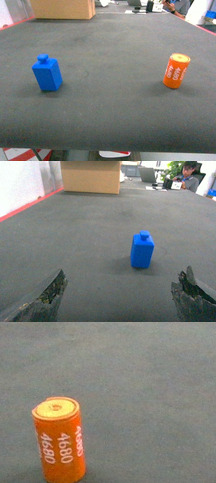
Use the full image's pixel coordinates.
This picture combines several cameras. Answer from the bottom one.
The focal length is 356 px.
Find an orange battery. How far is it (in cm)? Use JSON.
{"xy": [59, 442], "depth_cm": 34.1}
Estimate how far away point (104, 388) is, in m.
0.598
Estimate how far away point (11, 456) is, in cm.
41.4
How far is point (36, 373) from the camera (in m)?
0.653
